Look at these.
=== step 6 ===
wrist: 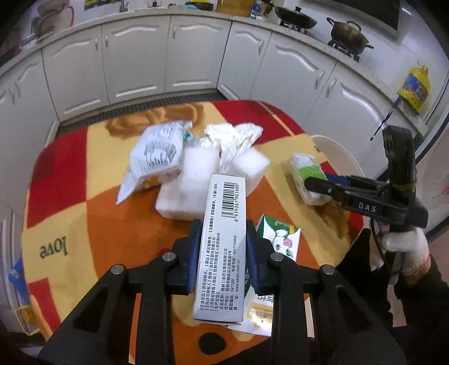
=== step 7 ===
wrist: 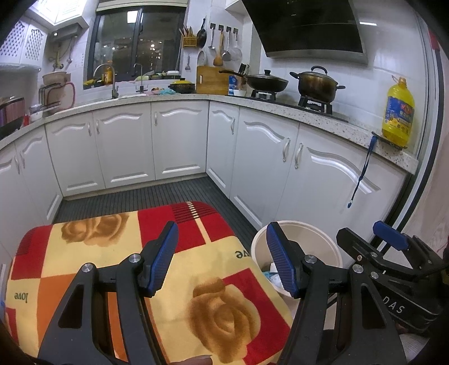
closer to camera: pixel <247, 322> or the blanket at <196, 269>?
pixel <247, 322>
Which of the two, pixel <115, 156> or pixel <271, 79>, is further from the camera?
pixel <115, 156>
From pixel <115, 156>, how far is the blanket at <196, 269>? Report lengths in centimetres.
122.8
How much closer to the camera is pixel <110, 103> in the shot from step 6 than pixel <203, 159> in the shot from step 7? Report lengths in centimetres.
52.9
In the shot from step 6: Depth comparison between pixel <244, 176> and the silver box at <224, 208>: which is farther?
pixel <244, 176>
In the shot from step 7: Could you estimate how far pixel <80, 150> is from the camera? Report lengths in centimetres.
96.8
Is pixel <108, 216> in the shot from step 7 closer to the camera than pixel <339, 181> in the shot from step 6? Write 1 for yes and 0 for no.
0
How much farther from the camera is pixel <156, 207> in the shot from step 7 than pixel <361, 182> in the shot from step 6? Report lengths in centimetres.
21.5
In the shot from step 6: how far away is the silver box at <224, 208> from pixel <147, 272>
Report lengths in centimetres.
6.7
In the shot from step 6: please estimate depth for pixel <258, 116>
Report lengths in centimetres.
35.2
